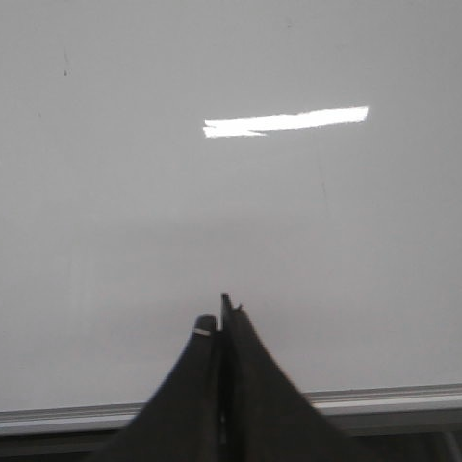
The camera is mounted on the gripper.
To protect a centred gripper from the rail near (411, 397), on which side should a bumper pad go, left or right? right
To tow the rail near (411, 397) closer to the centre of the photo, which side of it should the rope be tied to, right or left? left
